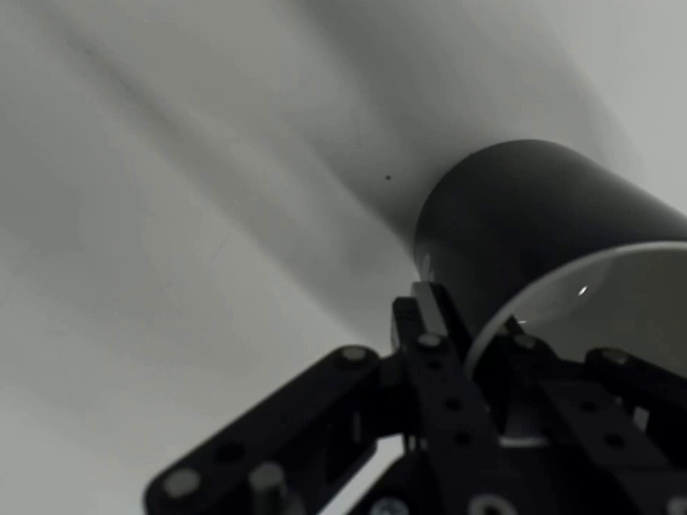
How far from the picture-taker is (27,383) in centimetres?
26.6

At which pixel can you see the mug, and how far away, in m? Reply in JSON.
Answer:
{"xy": [534, 200], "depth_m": 0.149}

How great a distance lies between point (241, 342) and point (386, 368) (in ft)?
0.46

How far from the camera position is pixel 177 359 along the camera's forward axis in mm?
256

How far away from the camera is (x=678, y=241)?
0.12 m

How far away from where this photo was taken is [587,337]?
20.7cm

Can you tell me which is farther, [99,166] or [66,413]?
[66,413]

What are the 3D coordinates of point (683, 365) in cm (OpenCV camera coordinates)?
(10.9, 3.5, 16.6)

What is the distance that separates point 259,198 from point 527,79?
0.11 m

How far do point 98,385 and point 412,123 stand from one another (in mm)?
200

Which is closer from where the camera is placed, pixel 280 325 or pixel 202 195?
pixel 202 195

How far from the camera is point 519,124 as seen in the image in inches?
7.80

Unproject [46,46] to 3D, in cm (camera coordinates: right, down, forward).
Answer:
(-10.8, -7.7, 19.2)

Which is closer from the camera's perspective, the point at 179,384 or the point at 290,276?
the point at 290,276

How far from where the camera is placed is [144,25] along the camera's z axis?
188 millimetres

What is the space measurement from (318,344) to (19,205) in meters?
0.14

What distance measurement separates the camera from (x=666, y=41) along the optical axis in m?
0.18

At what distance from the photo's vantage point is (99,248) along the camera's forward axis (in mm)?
229
